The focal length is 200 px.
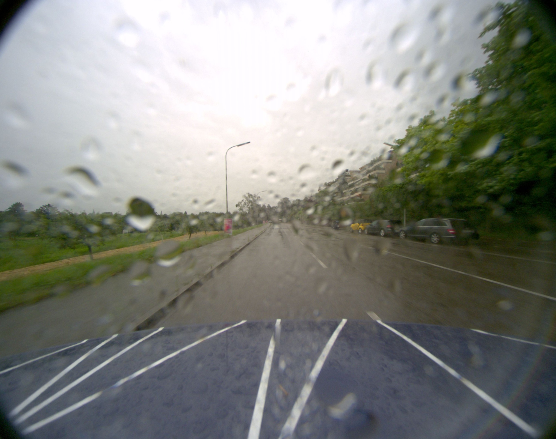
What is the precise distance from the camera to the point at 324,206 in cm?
4896

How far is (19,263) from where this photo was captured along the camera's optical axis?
75.1 feet

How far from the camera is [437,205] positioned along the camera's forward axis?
60.9 ft

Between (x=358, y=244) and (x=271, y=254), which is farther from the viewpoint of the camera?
(x=358, y=244)

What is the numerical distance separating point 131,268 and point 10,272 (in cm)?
2519

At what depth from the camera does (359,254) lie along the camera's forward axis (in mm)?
8873

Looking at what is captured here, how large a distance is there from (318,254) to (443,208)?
53.7ft

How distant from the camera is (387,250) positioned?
9.71 metres

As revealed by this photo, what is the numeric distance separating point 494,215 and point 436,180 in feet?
29.9

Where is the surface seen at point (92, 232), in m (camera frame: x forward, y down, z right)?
(18.36, 1.03, -17.52)

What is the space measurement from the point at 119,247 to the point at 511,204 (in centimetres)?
5128

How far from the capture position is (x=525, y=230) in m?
13.0

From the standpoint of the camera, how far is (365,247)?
1108 centimetres

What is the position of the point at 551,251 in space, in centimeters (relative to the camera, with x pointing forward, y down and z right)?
(825, 128, 1151)

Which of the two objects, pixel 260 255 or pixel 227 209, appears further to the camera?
pixel 227 209

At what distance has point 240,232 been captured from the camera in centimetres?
2324

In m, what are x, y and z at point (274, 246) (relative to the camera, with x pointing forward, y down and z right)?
(12.27, 1.57, -0.26)

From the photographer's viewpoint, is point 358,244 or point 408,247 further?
point 358,244

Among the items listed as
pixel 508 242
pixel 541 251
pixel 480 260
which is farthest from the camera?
pixel 508 242

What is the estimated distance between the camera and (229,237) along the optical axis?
57.1 feet

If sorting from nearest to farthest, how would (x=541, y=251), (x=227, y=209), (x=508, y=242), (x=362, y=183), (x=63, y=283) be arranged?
(x=63, y=283), (x=541, y=251), (x=508, y=242), (x=227, y=209), (x=362, y=183)

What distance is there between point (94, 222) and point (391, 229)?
26.9 meters

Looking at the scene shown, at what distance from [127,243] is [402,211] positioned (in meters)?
46.0
